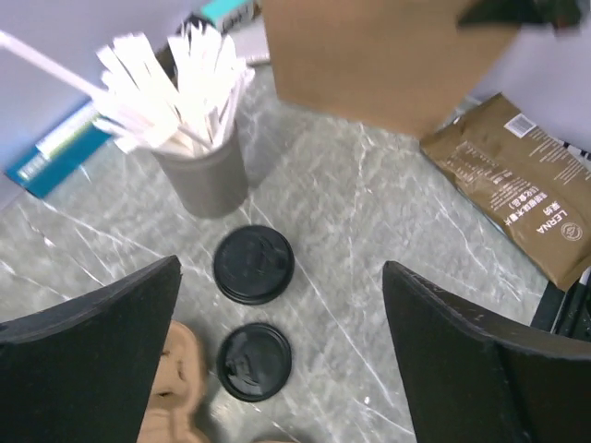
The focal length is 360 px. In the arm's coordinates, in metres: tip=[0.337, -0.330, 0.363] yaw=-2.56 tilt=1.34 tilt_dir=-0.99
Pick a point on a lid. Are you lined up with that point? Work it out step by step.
Lid: pixel (255, 353)
Spot straight below the gripper: (287, 356)
Offset right in the picture ≈ -0.040 m
Offset up in the picture ≈ 0.003 m
Picture right, in the arm's axes = (cos(yaw), sin(yaw)) = (cos(-2.56), sin(-2.56)) = (-0.836, -0.549)
Picture up, in the arm's axes = (-sin(yaw), cos(yaw)) = (0.549, -0.836)
Move = offset right × picture right + offset up × picture up = -0.040 × (-0.836, -0.549) + 0.003 × (0.549, -0.836) = (0.035, 0.019) m
Target = tip + move = (0.337, -0.330) + (0.035, 0.019) = (0.372, -0.311) m
Distance to move = √(0.035² + 0.019²) = 0.040 m
Lined up (within 0.02 m)? 0.040 ≥ 0.02, so no
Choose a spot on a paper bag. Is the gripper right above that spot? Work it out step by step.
Paper bag: pixel (391, 65)
Spot straight below the gripper: (287, 356)
Offset right in the picture ≈ 0.128 m
Offset up in the picture ≈ 0.343 m
Picture right, in the arm's axes = (cos(yaw), sin(yaw)) = (cos(-2.56), sin(-2.56)) = (-0.836, -0.549)
Picture up, in the arm's axes = (-sin(yaw), cos(yaw)) = (0.549, -0.836)
Move = offset right × picture right + offset up × picture up = 0.128 × (-0.836, -0.549) + 0.343 × (0.549, -0.836) = (0.081, -0.357) m
Target = tip + move = (0.337, -0.330) + (0.081, -0.357) = (0.418, -0.687) m
Distance to move = √(0.081² + (-0.357)²) = 0.366 m
Lined up (within 0.02 m)? 0.366 ≥ 0.02, so no
